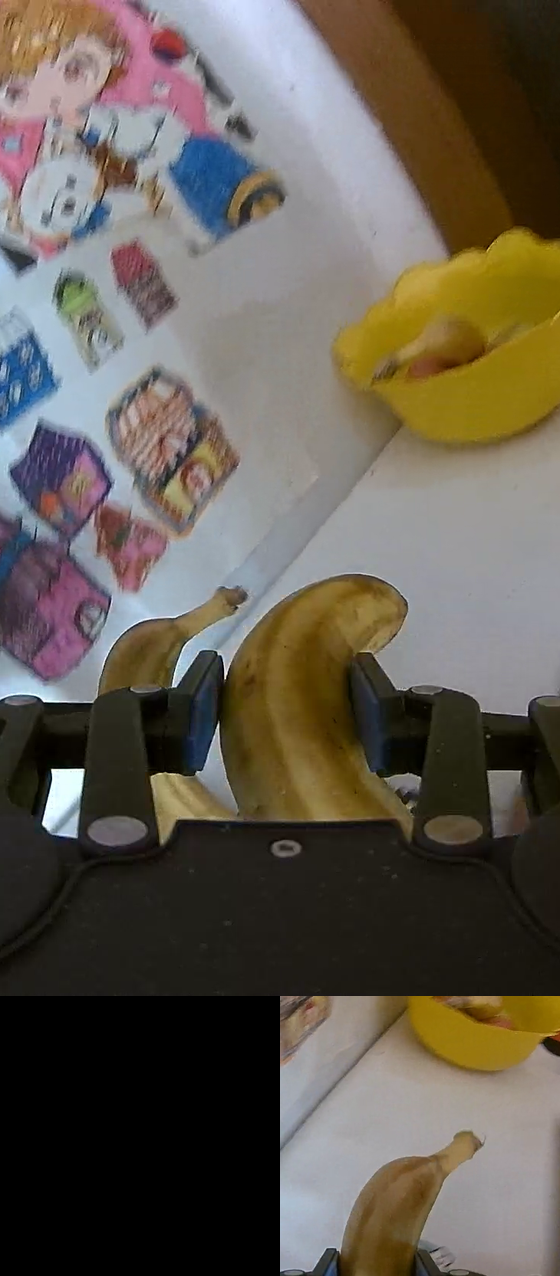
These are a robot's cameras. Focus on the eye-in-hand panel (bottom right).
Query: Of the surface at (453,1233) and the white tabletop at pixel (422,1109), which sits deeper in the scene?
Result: The white tabletop at pixel (422,1109)
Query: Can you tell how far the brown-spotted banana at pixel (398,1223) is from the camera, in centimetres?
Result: 13.3 cm
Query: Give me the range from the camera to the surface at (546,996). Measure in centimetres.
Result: 43.6 cm
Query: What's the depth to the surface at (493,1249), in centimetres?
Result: 27.3 cm
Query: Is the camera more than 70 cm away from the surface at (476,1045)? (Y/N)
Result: N
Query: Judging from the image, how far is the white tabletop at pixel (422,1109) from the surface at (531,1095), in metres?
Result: 0.155 m
